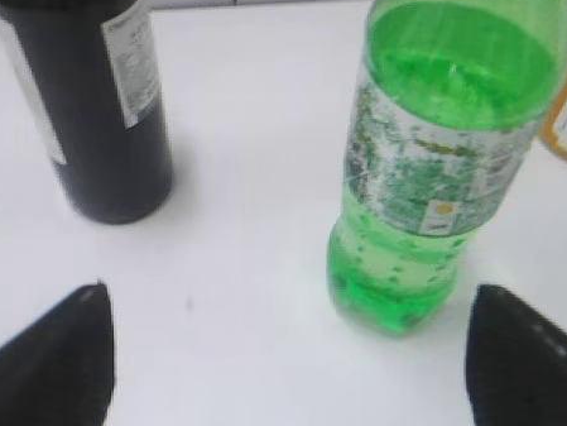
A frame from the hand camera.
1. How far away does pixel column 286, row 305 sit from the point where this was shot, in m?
0.287m
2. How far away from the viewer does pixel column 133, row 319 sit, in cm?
27.9cm
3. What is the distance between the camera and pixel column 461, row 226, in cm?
20.2cm
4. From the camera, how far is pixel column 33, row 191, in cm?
31.3cm
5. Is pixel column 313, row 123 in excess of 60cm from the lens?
no
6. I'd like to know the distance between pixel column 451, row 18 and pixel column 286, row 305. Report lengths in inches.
6.4in
